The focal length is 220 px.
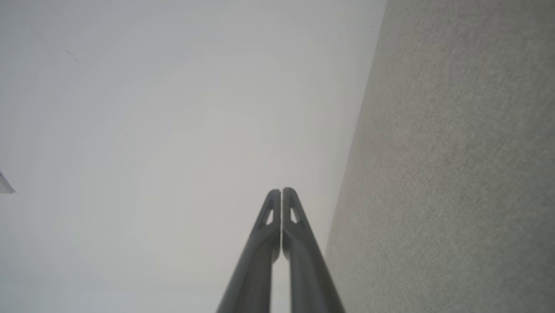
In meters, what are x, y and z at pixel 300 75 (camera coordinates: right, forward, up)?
(0.050, 0.481, 0.178)

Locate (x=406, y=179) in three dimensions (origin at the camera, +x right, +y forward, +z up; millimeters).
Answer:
(130, 219, -23)

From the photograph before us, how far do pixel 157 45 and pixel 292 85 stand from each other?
0.289m

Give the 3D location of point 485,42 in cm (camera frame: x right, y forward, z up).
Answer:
(13.8, 13.9, 7.5)

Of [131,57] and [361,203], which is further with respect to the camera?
[131,57]

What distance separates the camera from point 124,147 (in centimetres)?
51.7

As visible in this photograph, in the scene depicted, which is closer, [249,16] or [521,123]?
[521,123]

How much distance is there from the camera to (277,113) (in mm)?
511

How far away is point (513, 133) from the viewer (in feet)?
0.396

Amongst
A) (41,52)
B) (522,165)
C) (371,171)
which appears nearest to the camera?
(522,165)

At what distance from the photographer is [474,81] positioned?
0.147 meters

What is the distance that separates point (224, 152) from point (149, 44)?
10.75 inches

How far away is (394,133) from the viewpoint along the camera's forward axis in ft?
0.807

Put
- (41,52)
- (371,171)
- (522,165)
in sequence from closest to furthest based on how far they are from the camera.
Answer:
(522,165) < (371,171) < (41,52)

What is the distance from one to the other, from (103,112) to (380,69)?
561 mm

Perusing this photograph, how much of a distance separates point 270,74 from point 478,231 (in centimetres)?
43.0

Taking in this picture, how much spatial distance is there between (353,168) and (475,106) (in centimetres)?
24.2

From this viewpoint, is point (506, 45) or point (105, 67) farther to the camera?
point (105, 67)

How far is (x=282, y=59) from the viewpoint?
18.33 inches

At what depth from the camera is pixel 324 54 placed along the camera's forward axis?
46.6 cm

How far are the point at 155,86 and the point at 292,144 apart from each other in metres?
0.331

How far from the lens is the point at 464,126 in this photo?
0.154 m

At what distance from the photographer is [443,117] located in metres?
0.174
